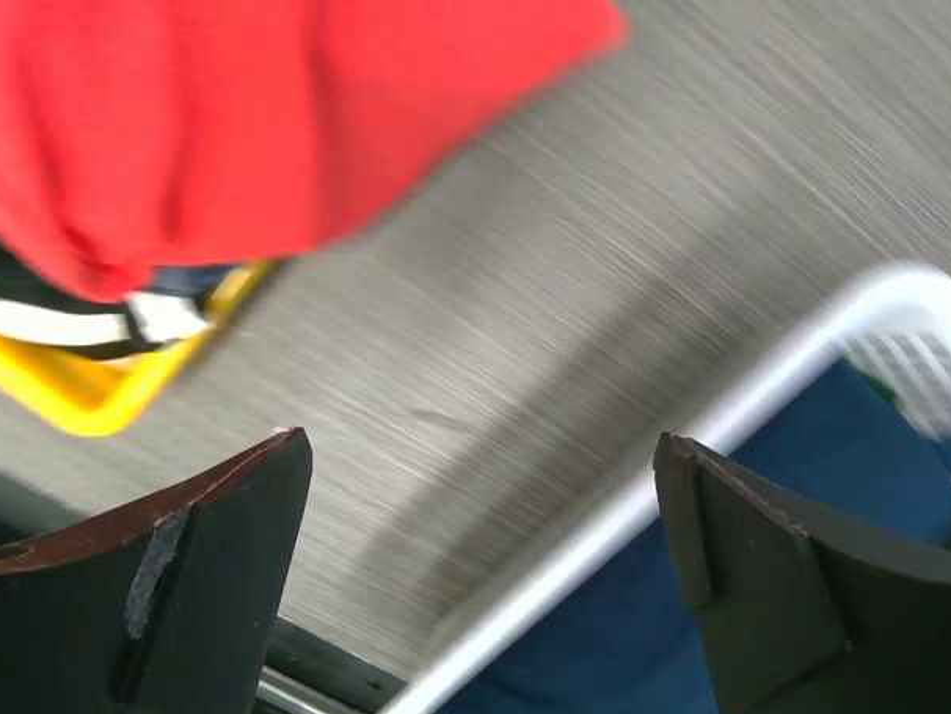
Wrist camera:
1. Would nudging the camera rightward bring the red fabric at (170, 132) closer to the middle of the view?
No.
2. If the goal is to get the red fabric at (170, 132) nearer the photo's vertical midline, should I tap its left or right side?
Left.
